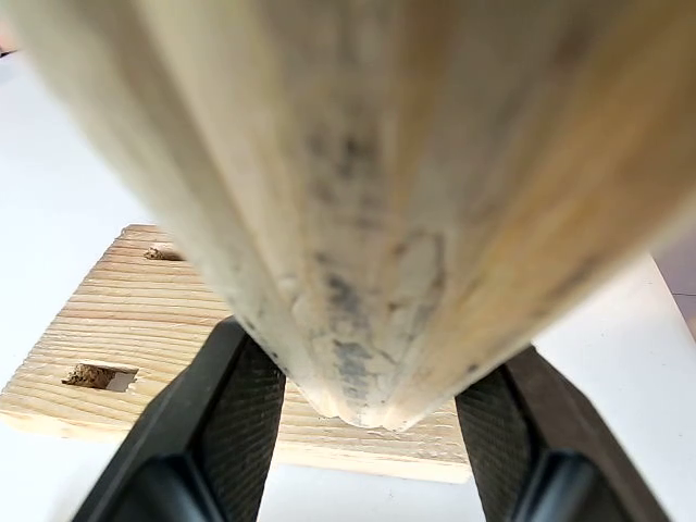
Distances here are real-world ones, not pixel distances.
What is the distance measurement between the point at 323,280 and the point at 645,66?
45 mm

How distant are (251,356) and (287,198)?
0.039 metres

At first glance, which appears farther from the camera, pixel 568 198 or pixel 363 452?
pixel 363 452

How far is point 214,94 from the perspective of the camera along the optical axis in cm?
3.6

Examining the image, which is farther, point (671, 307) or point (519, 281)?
point (671, 307)

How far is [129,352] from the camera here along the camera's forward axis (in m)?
0.172

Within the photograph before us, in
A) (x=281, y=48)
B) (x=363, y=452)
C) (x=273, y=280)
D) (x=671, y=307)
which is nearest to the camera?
(x=281, y=48)

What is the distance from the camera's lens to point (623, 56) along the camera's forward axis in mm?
32

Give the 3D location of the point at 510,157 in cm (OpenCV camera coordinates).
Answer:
(1.7, -1.4, 3.8)

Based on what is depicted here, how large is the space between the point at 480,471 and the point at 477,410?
1.3 cm

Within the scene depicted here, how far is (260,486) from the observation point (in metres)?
0.073

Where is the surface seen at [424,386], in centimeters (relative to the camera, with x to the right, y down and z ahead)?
(1.5, 2.3, 7.3)

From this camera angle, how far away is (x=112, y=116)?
0.042 metres

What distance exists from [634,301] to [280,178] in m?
0.274

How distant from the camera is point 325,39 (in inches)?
1.25

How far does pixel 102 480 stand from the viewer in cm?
5.2

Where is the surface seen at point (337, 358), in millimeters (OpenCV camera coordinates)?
(-4, 16, 67)

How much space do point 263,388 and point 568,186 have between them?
0.068 m

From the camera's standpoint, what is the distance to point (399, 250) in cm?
4.7

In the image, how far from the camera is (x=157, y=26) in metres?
0.033

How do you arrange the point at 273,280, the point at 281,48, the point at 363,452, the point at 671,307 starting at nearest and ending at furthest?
1. the point at 281,48
2. the point at 273,280
3. the point at 363,452
4. the point at 671,307

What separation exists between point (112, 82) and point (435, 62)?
37 mm
